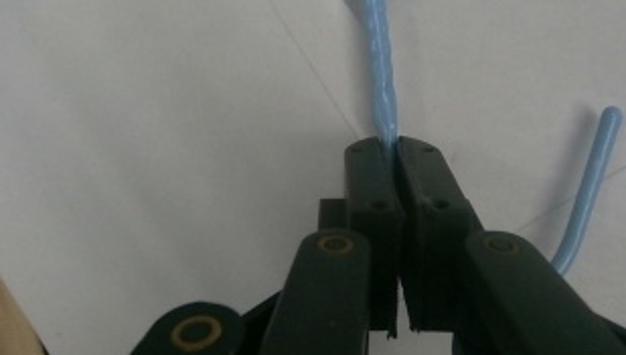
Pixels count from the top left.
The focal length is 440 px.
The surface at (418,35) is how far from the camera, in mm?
112 millimeters
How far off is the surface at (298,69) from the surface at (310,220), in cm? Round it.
4 centimeters
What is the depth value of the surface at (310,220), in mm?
120 millimeters
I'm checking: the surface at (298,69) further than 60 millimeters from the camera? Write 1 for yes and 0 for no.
1
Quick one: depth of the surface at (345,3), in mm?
114 millimeters
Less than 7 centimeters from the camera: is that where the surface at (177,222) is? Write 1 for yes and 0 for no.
0
